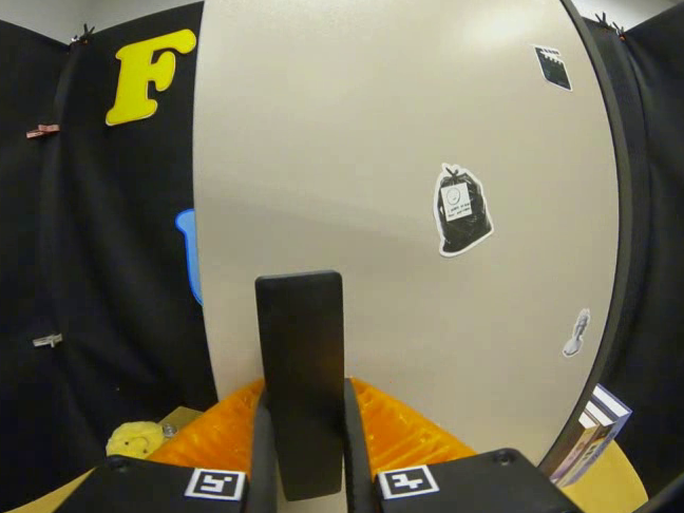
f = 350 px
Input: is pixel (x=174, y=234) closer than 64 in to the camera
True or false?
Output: True
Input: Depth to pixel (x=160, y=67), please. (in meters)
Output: 0.650 m.
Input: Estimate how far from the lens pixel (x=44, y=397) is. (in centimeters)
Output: Estimated at 59.1 cm.
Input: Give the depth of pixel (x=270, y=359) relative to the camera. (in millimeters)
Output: Around 124 mm.
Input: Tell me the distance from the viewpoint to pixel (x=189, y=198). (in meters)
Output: 0.698 m from the camera.
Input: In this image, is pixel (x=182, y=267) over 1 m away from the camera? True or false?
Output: False
